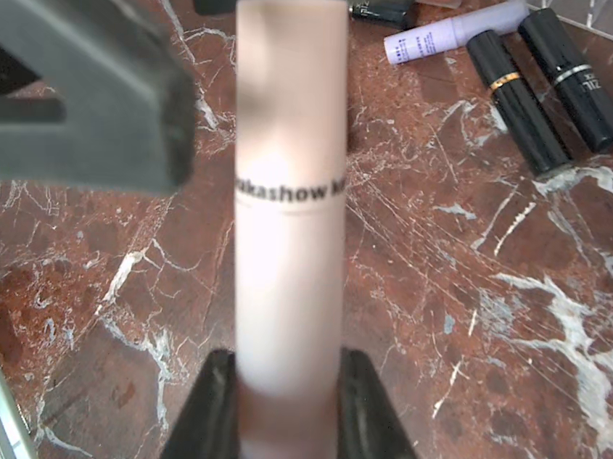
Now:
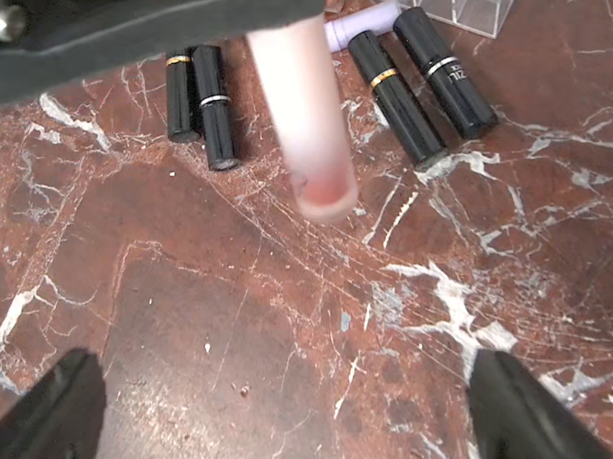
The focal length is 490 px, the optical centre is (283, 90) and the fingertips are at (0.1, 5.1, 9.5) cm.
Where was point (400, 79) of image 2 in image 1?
[524, 83]
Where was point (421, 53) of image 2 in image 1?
[548, 57]
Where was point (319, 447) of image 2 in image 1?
[416, 443]
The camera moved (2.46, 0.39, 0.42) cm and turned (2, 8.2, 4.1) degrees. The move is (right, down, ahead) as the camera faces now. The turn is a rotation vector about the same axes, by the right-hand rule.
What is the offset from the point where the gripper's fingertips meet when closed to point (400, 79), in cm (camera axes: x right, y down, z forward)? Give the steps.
Match in image 1: (524, 83)
Lens distortion: small
Without the rotation = (524, 83) rotated by (-2, -8.2, -4.1) degrees = (442, 86)
Disparity in x = 442 - 400 = 42 px
Pixels from centre = 442 - 283 = 159 px
Depth = (focal length * move right - pixels from centre * move ahead) / disparity = (490 * 2.46 - 159 * 0.42) / 42 = (1205.4 - 66.78) / 42 = 1138.62 / 42 = 27.1 cm
Right of the camera = (x - centre x) * depth / focal length = (400 - 283) * 27.1 / 490 = 6.5 cm
Down from the camera = (y - centre y) * depth / focal length = (79 - 90) * 27.1 / 490 = -0.6 cm
From the fingertips = (right, down, depth) - fingertips = (6.5, -0.6, 27.1) - (0.1, 5.1, 9.5) = (6.4, -5.7, 17.6) cm
Between the fingers? no
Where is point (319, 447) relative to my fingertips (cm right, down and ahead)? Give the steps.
Match in image 1: (416, 443)
Lens distortion: small
Without the rotation = (416, 443) rotated by (-2, -8.2, -4.1) degrees = (371, 450)
Disparity in x = 371 - 319 = 52 px
Pixels from centre = 371 - 283 = 88 px
Depth = (focal length * move right - pixels from centre * move ahead) / disparity = (490 * 2.46 - 88 * 0.42) / 52 = (1205.4 - 36.96) / 52 = 1168.44 / 52 = 22.5 cm
Right of the camera: about 1.7 cm
Down from the camera: about 15.3 cm
From the fingertips = (right, down, depth) - fingertips = (1.7, 15.3, 22.5) - (0.1, 5.1, 9.5) = (1.6, 10.2, 13.0) cm
Between the fingers? no
